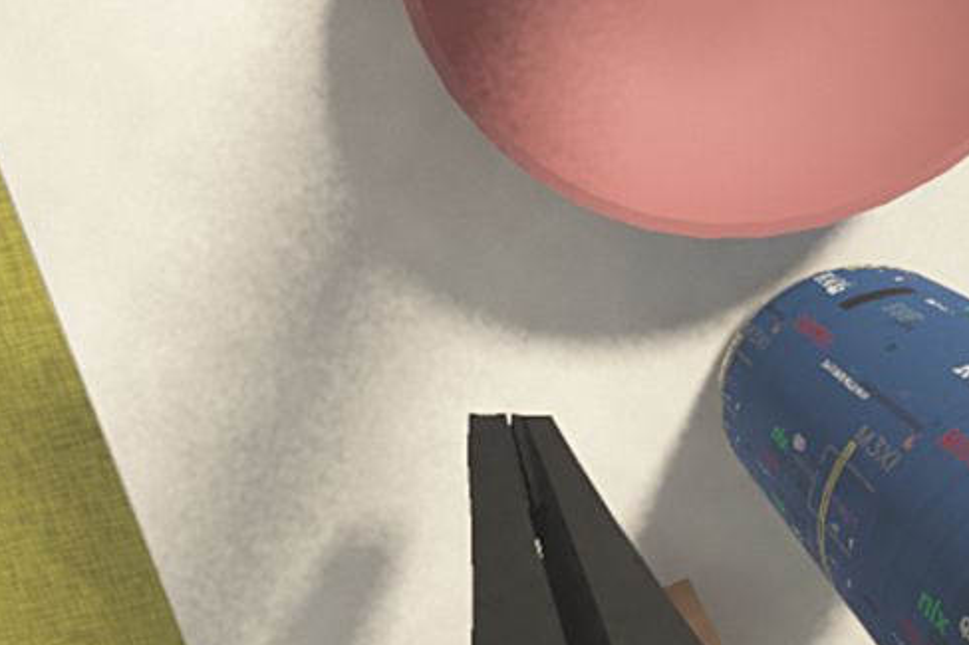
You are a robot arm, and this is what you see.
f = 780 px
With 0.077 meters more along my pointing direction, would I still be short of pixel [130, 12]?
no
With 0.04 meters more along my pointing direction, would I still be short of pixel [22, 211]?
yes
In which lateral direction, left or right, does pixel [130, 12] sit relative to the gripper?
left
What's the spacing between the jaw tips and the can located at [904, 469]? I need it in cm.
6.7 centimeters
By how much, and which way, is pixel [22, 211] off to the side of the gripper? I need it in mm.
113 millimeters left
